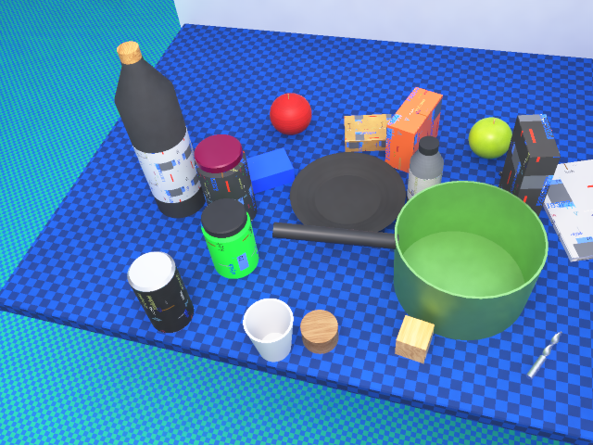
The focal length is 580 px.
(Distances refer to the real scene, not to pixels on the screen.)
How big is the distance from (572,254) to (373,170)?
34.3 cm

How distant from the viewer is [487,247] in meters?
0.906

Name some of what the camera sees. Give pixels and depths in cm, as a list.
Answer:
- box (411,126): 96.1 cm
- pot (455,256): 90.2 cm
- bottle (424,166): 89.2 cm

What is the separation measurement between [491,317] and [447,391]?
11.4cm

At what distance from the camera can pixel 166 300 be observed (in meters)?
0.798

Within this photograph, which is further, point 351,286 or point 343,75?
point 343,75

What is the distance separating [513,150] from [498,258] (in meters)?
0.165

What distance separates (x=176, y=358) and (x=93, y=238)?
2.595ft

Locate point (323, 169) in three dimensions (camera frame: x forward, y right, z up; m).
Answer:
(1.032, 0.048, 0.094)

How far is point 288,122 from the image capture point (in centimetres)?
106.4

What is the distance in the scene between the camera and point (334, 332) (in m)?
0.806

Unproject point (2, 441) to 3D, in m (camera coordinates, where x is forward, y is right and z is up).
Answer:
(1.583, -0.797, -0.593)

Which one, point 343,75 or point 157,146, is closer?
point 157,146

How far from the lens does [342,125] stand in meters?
1.118

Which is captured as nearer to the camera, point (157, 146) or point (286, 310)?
point (286, 310)

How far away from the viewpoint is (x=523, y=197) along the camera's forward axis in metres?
0.833

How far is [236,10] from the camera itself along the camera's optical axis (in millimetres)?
1325

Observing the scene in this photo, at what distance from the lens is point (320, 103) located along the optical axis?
1.165 m
